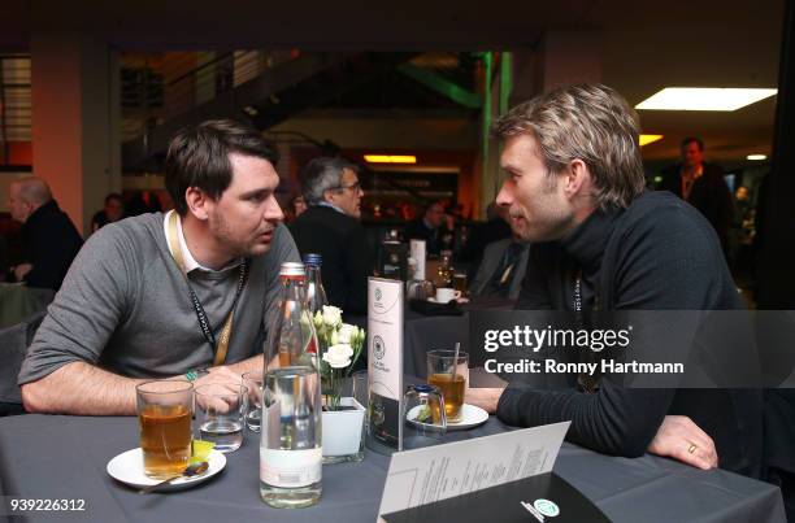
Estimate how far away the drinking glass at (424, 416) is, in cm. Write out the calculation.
Endpoints: (426, 384), (423, 446)
Actual span ≈ 11.5 cm
Span in the image = sqrt((426 - 423)^2 + (446 - 384)^2) = 62 px
Focal length ≈ 590 px
Distance from the camera = focal length * actual span / span in the image = 590 * 11.5 / 62 = 109.4 cm
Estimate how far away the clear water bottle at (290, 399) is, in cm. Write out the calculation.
Endpoints: (290, 261), (290, 507)
Actual span ≈ 32.8 cm
Span in the image = 507 - 261 = 246 px
Distance from the camera = focal length * actual span / span in the image = 590 * 32.8 / 246 = 78.7 cm
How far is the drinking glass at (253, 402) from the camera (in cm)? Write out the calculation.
Endpoints: (252, 380), (255, 432)
Actual span ≈ 9.9 cm
Span in the image = sqrt((255 - 252)^2 + (432 - 380)^2) = 52 px
Distance from the camera = focal length * actual span / span in the image = 590 * 9.9 / 52 = 112.3 cm
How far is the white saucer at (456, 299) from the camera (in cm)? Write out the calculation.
Endpoints: (427, 300), (469, 300)
Actual span ≈ 22.7 cm
Span in the image = 469 - 427 = 42 px
Distance from the camera = focal length * actual span / span in the image = 590 * 22.7 / 42 = 318.9 cm
